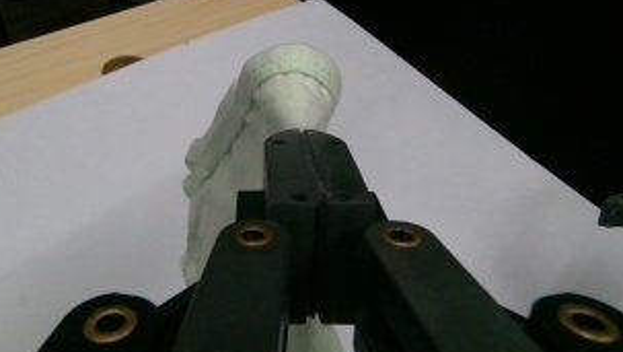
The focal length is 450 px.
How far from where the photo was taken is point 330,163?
0.10 m

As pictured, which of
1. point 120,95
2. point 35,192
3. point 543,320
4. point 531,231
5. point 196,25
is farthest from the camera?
point 196,25

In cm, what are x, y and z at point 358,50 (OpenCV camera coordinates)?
(5.0, -13.6, 48.9)

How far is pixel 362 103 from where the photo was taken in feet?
1.44

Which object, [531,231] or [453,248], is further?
[531,231]

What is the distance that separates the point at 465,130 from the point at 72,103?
1.191 ft

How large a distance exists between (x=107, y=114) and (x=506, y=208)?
1.149ft

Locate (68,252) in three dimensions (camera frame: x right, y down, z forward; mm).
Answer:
(-156, 49, 273)

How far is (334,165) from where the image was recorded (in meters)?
0.10

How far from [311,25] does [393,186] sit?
214 mm

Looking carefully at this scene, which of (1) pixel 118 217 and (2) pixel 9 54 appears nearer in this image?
(1) pixel 118 217

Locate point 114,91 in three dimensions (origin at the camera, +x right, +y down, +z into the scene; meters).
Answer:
(-0.165, -0.070, 0.358)

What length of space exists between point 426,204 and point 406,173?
0.03m

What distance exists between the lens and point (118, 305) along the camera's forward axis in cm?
6.1

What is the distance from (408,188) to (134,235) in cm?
22.6

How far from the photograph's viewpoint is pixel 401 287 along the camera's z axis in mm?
65

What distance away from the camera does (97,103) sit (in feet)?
1.13

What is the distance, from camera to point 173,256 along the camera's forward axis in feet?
0.96

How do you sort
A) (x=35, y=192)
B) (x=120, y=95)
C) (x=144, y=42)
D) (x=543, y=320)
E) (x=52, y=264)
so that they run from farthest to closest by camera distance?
1. (x=144, y=42)
2. (x=120, y=95)
3. (x=35, y=192)
4. (x=52, y=264)
5. (x=543, y=320)

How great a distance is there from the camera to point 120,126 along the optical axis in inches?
13.40

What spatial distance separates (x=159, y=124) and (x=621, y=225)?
1.102ft

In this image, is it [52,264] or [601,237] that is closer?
[52,264]

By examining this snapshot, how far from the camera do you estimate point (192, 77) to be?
1.288 ft
